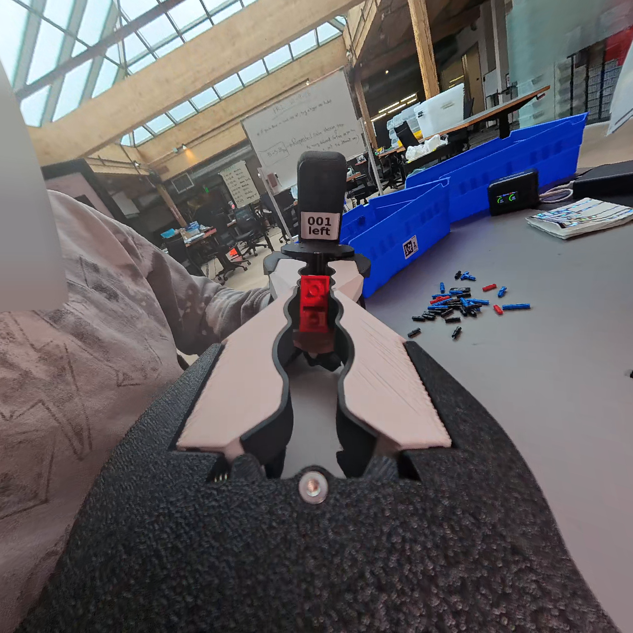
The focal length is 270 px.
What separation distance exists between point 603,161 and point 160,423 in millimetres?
3803

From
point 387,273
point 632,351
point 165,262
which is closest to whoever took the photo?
point 632,351

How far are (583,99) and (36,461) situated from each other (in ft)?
21.11

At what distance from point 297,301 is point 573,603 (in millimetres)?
114

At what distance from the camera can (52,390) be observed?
0.18 metres

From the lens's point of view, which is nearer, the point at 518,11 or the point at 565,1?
the point at 565,1

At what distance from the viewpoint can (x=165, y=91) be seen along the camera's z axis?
437.5 cm

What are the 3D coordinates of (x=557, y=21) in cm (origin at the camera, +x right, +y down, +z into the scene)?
(333.8, -408.2, 368.1)

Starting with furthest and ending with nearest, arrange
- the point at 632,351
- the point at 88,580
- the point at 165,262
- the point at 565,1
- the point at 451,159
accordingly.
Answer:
the point at 565,1
the point at 451,159
the point at 165,262
the point at 632,351
the point at 88,580

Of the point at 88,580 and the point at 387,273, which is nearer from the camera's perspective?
the point at 88,580

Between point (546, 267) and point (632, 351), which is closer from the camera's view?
point (632, 351)

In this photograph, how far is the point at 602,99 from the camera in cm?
366.3

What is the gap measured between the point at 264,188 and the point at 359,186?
1.82 metres

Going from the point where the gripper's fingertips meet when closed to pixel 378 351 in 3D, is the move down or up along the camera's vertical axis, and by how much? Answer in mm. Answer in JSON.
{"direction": "down", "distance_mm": 27}

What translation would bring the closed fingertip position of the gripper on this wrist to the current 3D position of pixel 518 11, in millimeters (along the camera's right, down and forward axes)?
(3095, -4668, 3918)

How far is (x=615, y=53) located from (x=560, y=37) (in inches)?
31.94

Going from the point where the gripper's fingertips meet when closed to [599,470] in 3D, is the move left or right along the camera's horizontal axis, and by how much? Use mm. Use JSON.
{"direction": "right", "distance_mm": 160}

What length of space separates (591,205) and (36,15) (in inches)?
289.10

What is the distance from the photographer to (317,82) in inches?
81.28

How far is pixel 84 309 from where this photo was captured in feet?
0.77

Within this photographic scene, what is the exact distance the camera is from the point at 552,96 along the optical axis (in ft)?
13.86

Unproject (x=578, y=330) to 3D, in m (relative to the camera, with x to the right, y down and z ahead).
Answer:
(0.228, 0.012, 0.232)

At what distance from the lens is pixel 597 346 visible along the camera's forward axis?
21.2cm

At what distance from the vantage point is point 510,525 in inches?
1.97

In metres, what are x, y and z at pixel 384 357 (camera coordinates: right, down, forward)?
(0.023, 0.014, 0.089)

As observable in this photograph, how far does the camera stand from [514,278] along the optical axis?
330 millimetres

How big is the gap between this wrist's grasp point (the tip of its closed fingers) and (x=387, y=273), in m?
0.33
